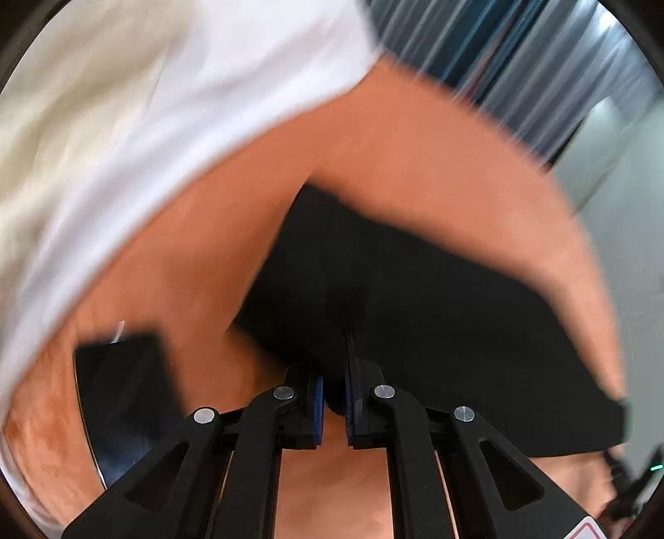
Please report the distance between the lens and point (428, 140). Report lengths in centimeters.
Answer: 49.2 centimeters.
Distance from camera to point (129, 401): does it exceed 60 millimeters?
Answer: Yes.
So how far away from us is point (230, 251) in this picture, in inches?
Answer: 8.1 inches.
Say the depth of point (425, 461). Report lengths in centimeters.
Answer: 4.7 centimeters.
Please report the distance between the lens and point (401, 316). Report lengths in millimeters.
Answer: 204 millimeters.
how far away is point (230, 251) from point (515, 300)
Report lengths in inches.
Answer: 12.3 inches.
